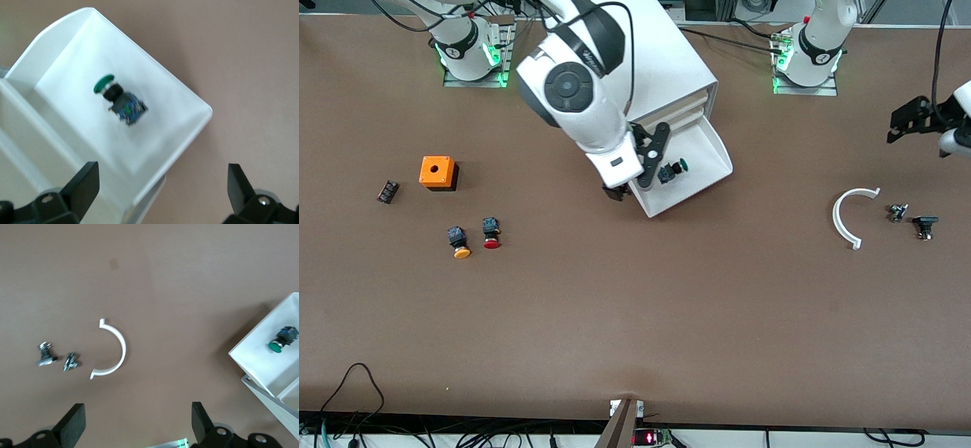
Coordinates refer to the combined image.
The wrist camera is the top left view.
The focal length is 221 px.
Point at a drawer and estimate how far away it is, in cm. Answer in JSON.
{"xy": [187, 113], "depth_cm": 32.8}
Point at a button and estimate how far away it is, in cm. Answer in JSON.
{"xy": [112, 90], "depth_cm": 32.0}
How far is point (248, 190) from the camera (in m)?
0.115
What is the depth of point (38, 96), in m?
0.374
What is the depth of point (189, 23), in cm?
41.0
